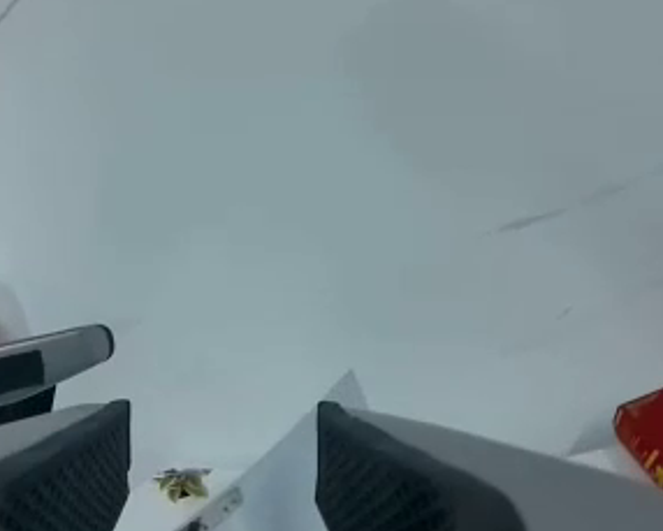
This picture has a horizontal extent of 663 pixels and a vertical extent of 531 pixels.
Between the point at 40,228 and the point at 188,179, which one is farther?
the point at 40,228

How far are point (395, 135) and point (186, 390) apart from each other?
569 mm

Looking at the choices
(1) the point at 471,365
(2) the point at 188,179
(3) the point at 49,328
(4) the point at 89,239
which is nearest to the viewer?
(1) the point at 471,365

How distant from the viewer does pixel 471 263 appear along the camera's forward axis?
1.589ft

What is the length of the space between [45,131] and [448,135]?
2.914ft

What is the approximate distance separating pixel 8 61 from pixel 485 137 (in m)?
1.254

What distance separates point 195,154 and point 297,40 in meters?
0.258

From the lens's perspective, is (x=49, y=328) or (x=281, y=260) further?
(x=49, y=328)

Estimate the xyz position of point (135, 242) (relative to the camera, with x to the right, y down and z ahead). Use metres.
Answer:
(-0.375, -0.041, 0.602)

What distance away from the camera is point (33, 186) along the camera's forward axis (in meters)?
0.657

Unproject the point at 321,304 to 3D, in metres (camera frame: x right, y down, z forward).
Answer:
(-0.015, 0.060, 0.537)

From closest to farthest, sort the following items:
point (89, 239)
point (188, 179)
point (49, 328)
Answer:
point (188, 179)
point (89, 239)
point (49, 328)

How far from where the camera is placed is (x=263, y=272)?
55.1cm

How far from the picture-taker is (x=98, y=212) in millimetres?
614

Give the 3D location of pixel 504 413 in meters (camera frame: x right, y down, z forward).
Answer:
(0.252, 0.209, 0.490)

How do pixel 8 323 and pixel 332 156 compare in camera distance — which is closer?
pixel 332 156

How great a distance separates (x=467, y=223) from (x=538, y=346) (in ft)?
0.637

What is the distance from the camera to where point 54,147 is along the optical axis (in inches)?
24.69

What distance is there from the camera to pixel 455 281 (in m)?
0.492

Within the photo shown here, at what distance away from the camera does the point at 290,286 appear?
54.3 cm

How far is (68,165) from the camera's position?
0.622m

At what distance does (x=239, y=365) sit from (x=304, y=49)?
1.744 ft

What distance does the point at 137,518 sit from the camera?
45.4cm
